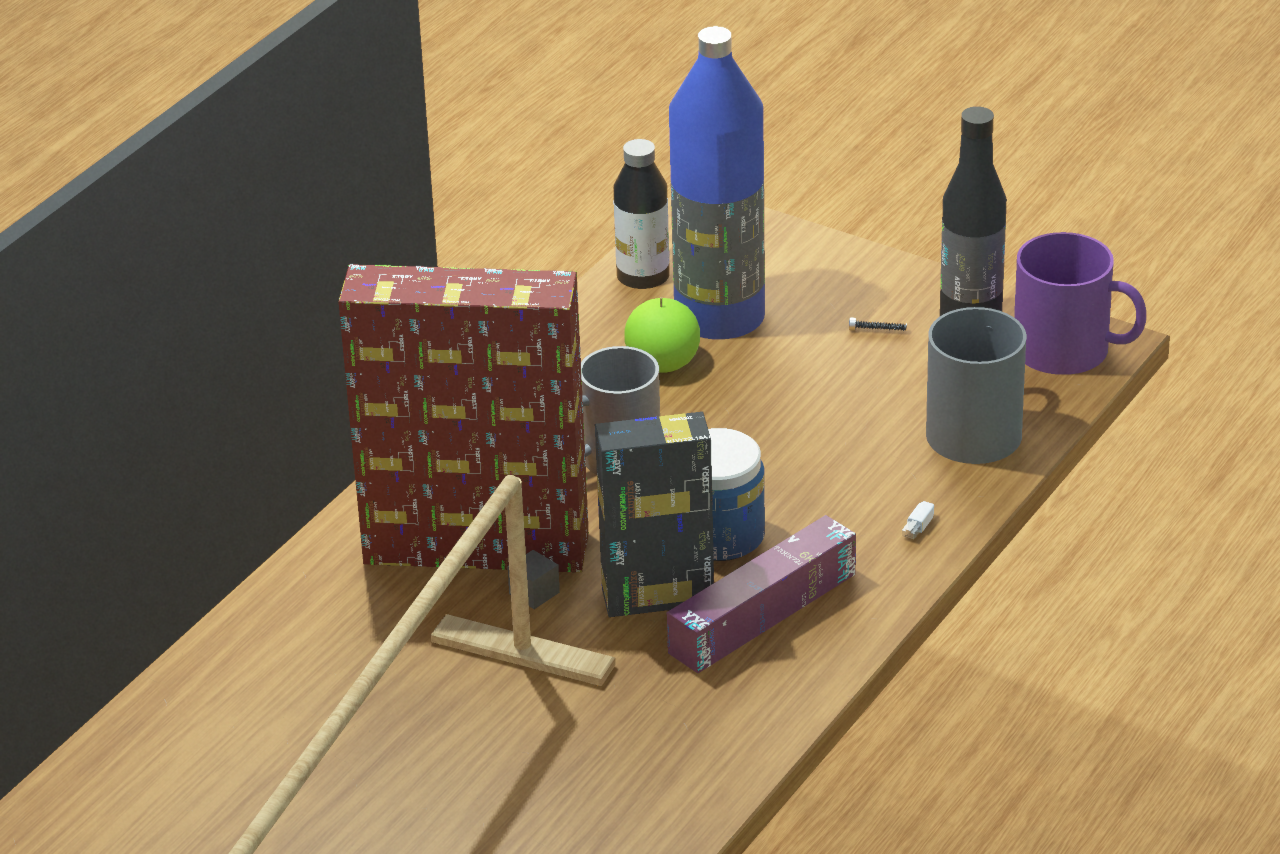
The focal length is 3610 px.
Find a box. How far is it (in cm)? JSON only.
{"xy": [654, 511], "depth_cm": 306.4}
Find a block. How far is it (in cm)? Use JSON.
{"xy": [540, 579], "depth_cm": 312.6}
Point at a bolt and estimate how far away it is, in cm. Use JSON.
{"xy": [876, 325], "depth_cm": 345.3}
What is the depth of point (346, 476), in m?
3.937
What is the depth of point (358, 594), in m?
3.161
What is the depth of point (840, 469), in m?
3.286
